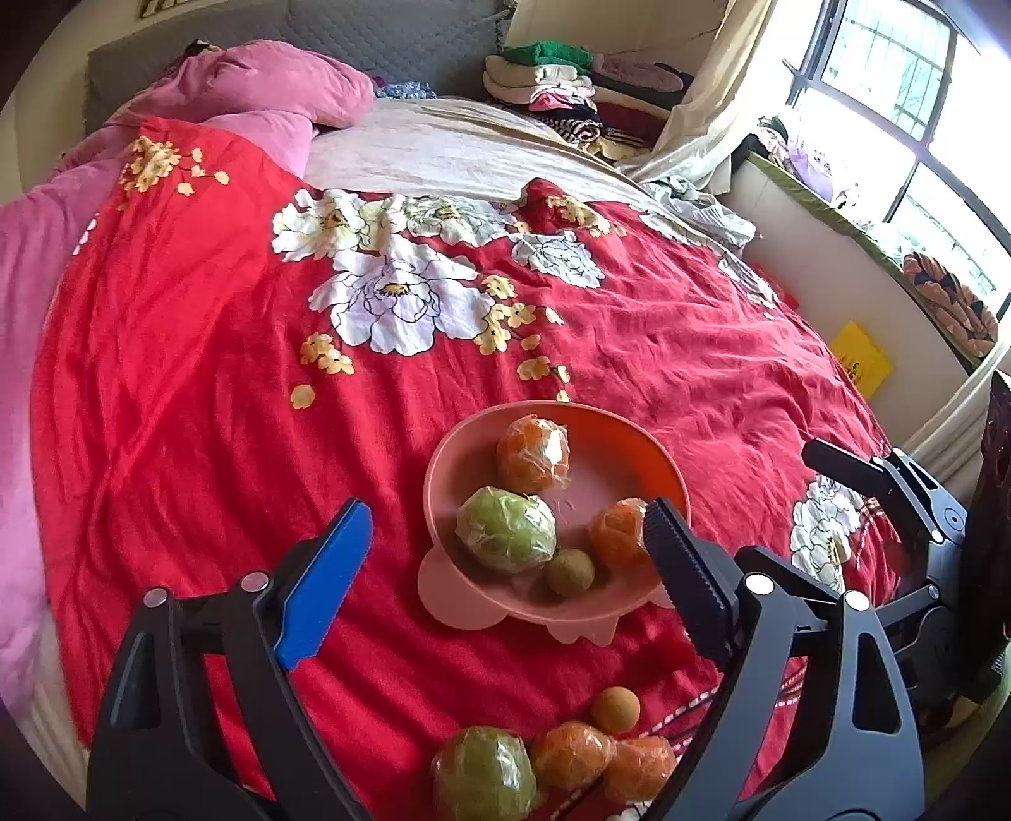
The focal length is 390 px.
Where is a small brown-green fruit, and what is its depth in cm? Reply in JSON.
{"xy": [570, 572], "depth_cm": 18.4}
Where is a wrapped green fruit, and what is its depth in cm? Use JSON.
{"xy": [506, 529], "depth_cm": 17.6}
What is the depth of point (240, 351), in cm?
23.1
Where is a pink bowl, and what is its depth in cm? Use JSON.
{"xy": [651, 443], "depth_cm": 24.0}
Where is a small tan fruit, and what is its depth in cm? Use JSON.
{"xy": [615, 709], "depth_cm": 14.3}
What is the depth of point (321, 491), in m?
0.184
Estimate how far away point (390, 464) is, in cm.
20.9
